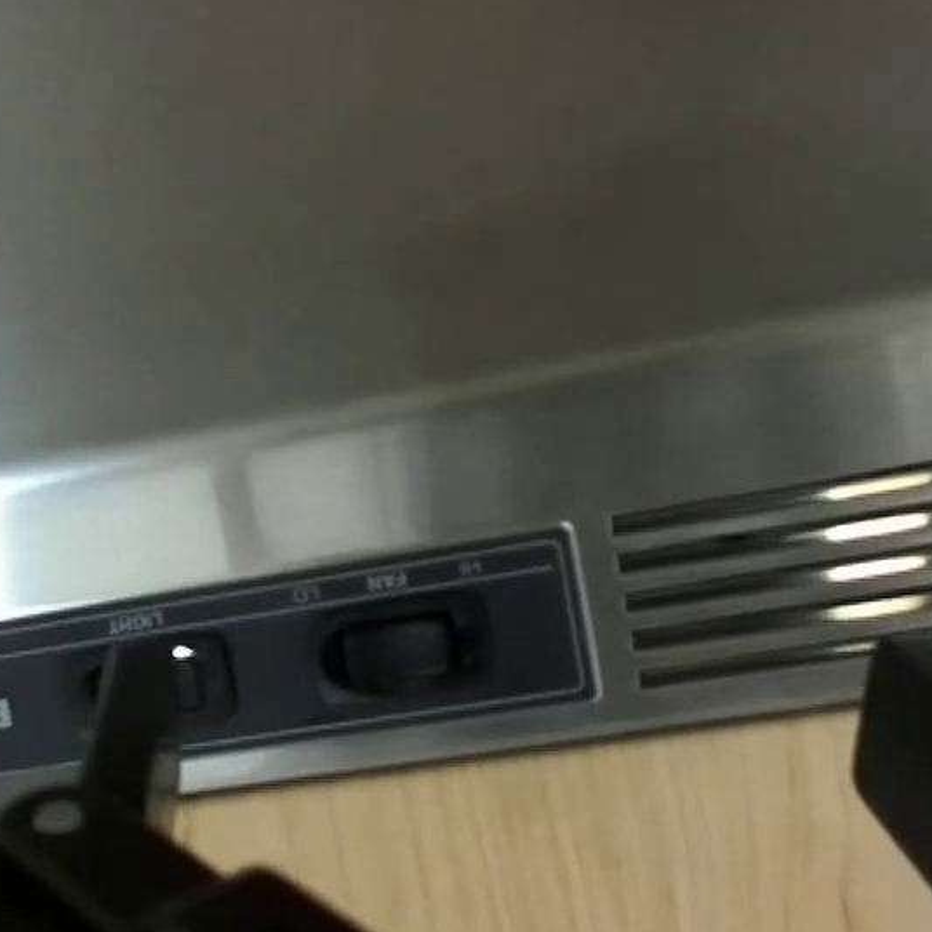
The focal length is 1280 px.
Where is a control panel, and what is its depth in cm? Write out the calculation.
Position in the image: (282, 677)
Edge pixels: (187, 590), (212, 755)
Size in pixels = √((212 - 187)² + (755 - 590)²) = 167 px
Real size ≈ 3.0 cm
Distance = focal length × real size / size in pixels = 1280 × 3.0 / 167 = 23.0 cm
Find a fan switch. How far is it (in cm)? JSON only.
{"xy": [400, 651], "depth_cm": 21.7}
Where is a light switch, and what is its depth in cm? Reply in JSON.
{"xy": [206, 677], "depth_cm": 22.9}
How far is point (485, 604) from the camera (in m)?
0.219
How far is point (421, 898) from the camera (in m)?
0.226
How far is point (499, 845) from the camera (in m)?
0.223
